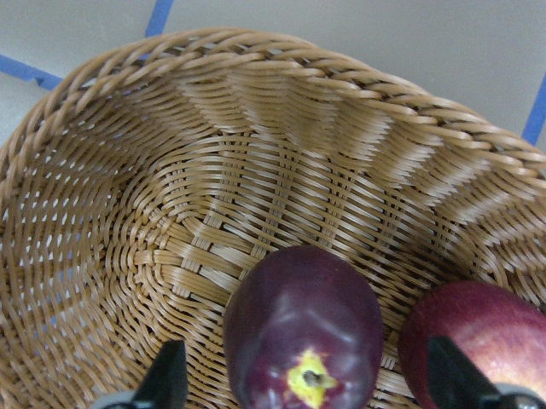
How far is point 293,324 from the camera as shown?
0.161m

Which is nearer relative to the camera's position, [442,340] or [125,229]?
[442,340]

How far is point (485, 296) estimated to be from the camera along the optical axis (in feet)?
0.616

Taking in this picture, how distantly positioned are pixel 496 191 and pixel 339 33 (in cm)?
12.9

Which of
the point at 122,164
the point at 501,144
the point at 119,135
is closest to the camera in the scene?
the point at 501,144

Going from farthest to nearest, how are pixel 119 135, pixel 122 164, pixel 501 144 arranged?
pixel 122 164, pixel 119 135, pixel 501 144

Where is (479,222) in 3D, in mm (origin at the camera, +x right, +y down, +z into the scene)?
(114, 10, 221)

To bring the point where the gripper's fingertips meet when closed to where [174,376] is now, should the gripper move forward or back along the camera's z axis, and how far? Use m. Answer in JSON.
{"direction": "back", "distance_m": 0.030}

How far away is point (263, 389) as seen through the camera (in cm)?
16.0

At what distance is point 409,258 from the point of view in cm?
23.3

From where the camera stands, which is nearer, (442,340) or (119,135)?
(442,340)

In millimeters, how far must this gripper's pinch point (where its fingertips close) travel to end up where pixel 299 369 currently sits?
9

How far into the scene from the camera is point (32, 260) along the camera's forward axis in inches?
8.15

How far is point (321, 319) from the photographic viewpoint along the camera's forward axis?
16.2 cm

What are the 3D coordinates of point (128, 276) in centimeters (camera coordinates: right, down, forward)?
(-8.9, 4.4, 24.2)

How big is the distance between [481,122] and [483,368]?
0.348 ft

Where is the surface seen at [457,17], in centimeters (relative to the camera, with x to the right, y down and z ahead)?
(11.0, -11.3, 23.9)

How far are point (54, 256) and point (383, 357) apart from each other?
196 mm

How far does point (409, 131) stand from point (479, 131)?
0.092 feet

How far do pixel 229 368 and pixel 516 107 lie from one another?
0.731 ft

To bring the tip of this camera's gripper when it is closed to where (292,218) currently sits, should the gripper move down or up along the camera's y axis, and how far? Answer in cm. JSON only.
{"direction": "up", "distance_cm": 4.9}

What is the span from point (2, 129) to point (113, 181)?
9.2 cm

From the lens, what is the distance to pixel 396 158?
0.670 feet

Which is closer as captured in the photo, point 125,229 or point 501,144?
point 501,144

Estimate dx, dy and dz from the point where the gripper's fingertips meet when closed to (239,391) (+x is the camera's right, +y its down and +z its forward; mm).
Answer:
(-27, 22, 8)

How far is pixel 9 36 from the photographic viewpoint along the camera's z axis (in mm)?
250

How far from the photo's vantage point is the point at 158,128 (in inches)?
8.52
